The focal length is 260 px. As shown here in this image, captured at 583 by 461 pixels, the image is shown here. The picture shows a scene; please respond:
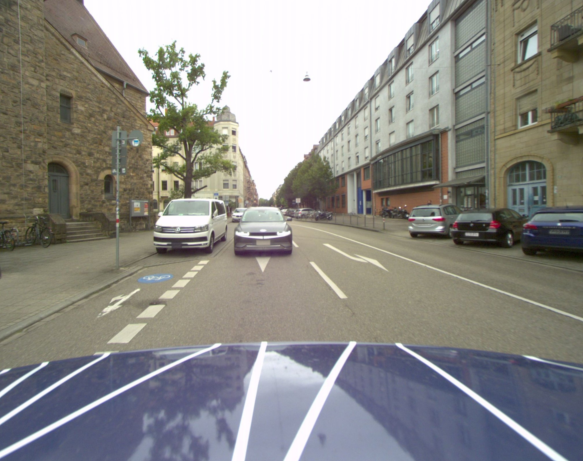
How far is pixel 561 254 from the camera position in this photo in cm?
794

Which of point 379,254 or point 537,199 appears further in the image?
point 537,199

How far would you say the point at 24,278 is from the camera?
5.67 m

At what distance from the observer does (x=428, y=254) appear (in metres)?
10.0

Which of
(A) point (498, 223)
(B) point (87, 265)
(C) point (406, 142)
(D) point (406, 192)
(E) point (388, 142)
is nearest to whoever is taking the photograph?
(B) point (87, 265)

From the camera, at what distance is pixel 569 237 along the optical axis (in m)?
7.84

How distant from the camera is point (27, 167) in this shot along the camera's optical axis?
30.4ft

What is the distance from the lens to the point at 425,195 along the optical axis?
24642mm

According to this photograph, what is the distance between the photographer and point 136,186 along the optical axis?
599 inches

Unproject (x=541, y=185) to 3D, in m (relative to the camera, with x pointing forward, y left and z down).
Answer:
(15.15, -12.96, -2.42)

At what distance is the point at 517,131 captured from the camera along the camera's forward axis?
15873 mm

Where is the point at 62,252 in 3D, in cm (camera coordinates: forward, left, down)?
(872, 830, 79)

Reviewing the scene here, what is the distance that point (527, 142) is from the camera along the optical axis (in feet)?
50.3

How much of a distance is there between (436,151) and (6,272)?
25.9m

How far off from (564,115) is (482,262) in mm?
9983

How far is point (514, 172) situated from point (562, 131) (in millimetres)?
4864

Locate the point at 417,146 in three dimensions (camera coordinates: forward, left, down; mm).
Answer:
(24018, -10937, -7518)

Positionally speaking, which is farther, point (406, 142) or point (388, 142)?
point (388, 142)

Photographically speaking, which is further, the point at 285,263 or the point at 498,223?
the point at 498,223

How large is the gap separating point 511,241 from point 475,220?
1567mm

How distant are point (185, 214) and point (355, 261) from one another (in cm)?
651

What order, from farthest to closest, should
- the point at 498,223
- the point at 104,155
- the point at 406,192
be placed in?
the point at 406,192 → the point at 104,155 → the point at 498,223

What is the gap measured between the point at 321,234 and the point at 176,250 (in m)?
10.5
